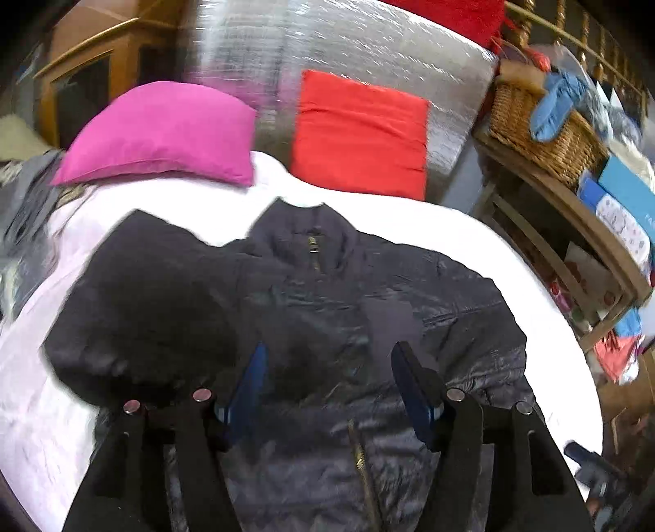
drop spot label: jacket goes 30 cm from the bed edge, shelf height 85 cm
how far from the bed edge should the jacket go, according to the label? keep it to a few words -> 30 cm
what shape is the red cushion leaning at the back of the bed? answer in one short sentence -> it's roughly square.
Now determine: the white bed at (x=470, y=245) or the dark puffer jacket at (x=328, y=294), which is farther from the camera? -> As for the white bed at (x=470, y=245) and the dark puffer jacket at (x=328, y=294), the farther away is the white bed.
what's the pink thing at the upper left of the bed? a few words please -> a pink pillow
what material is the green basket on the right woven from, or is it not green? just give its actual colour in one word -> brown
